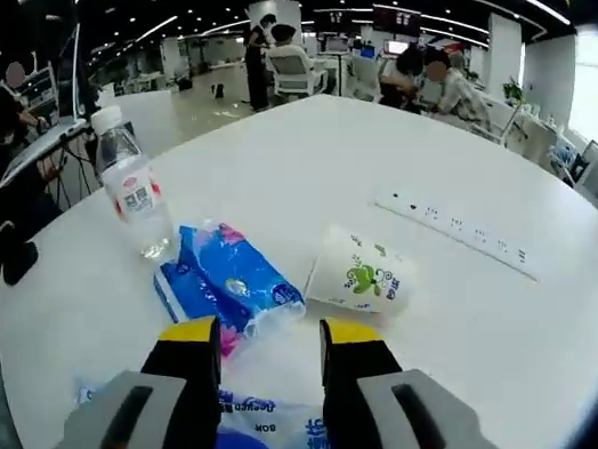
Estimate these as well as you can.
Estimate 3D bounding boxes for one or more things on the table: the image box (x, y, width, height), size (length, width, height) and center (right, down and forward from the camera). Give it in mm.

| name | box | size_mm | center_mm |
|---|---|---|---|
| white paper cup | [306, 226, 108, 88] | [82, 41, 67] | [52, 50, 191] |

